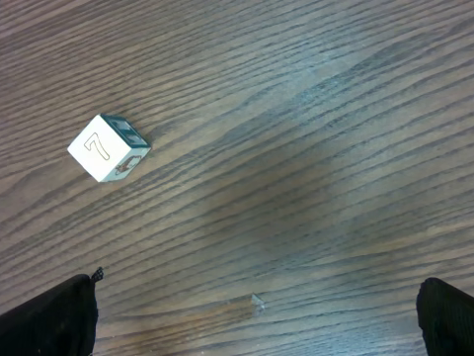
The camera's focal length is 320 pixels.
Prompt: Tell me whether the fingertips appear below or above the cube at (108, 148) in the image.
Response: The fingertips appear below the cube at (108, 148) in the image.

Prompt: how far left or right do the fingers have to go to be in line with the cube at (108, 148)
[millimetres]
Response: Looks like 93 millimetres left.

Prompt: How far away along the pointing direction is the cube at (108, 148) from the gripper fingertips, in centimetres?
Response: 10.6 centimetres ahead.

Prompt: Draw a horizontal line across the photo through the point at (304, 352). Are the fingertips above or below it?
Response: The fingertips appear above the point at (304, 352) in the photo.

